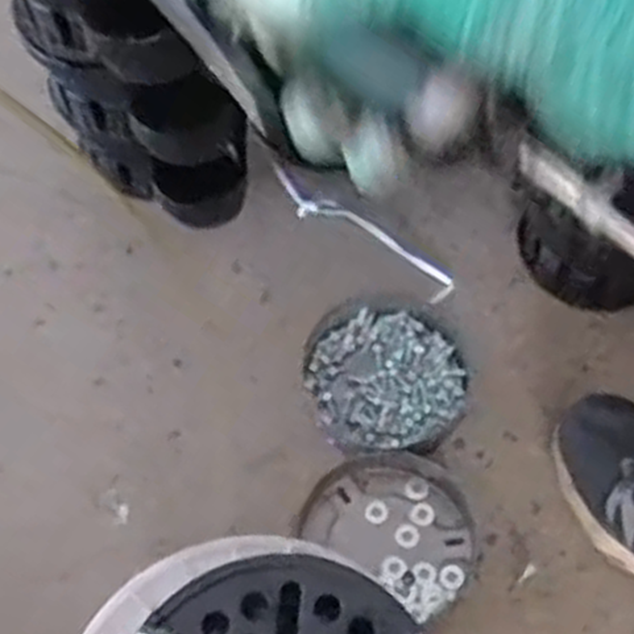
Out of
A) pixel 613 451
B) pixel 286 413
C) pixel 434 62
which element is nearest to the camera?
pixel 434 62

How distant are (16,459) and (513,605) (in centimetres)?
39.8

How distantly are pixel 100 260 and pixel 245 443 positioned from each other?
210 millimetres

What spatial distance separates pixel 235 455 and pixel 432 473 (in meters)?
0.156

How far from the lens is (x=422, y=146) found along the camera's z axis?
0.986ft

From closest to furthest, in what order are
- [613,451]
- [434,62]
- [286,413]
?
[434,62]
[613,451]
[286,413]

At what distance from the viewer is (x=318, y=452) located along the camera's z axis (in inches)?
30.85

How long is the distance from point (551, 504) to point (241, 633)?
1.312 feet

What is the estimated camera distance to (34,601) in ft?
2.424

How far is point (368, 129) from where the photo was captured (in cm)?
29.3

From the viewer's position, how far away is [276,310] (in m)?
0.856

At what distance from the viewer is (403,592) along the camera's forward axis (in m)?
0.728

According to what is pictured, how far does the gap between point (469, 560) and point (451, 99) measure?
51.8 cm

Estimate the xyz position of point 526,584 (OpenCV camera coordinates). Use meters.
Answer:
(0.156, 0.200, 0.733)

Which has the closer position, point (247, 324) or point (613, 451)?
point (613, 451)

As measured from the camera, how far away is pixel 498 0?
0.272 m

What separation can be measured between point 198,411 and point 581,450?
303 millimetres

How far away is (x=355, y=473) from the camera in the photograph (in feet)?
2.545

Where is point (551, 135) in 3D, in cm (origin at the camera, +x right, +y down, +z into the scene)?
(7.0, -5.4, 29.9)

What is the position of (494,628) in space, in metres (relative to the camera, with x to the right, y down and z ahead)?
(0.129, 0.227, 0.715)

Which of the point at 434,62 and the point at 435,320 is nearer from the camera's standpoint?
the point at 434,62

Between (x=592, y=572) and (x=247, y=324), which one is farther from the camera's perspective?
(x=247, y=324)

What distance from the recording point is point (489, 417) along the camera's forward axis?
79.8cm
